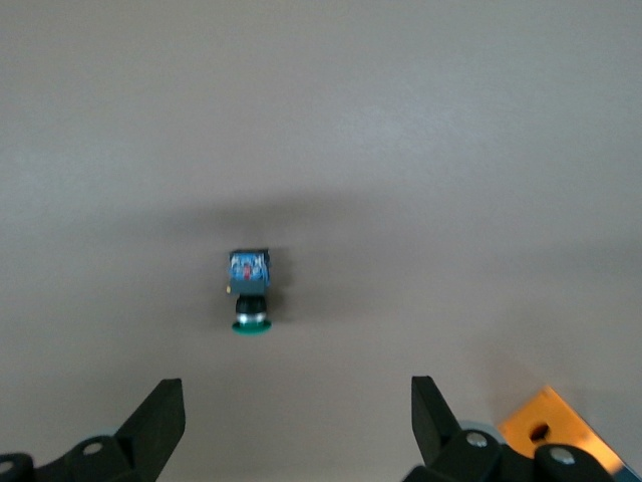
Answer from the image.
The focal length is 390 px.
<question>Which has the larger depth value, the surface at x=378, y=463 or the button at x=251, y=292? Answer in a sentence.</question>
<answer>Given the surface at x=378, y=463 and the button at x=251, y=292, the farther one from the lens is the surface at x=378, y=463.</answer>
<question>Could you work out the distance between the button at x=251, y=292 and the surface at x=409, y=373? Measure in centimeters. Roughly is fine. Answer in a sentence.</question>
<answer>The actual distance between the button at x=251, y=292 and the surface at x=409, y=373 is close to 18 cm.</answer>
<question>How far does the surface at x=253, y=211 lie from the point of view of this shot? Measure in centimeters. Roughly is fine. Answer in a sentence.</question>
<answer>The camera sees the surface at x=253, y=211 at a depth of 37 cm.</answer>
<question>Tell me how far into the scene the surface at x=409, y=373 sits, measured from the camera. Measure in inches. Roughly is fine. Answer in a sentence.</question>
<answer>The estimated depth of the surface at x=409, y=373 from the camera is 15 in.</answer>
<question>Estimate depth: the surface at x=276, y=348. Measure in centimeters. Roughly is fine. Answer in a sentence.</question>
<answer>From the lens, the surface at x=276, y=348 is about 39 cm away.</answer>
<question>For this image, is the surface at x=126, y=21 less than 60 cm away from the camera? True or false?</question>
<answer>true</answer>
